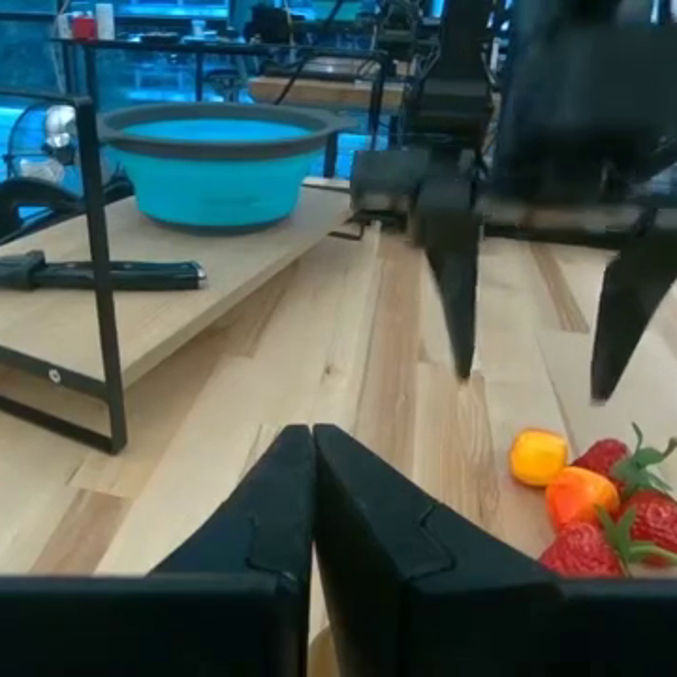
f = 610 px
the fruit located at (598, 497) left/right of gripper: Right
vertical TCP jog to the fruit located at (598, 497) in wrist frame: 105 mm down
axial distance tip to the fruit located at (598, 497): 140 mm
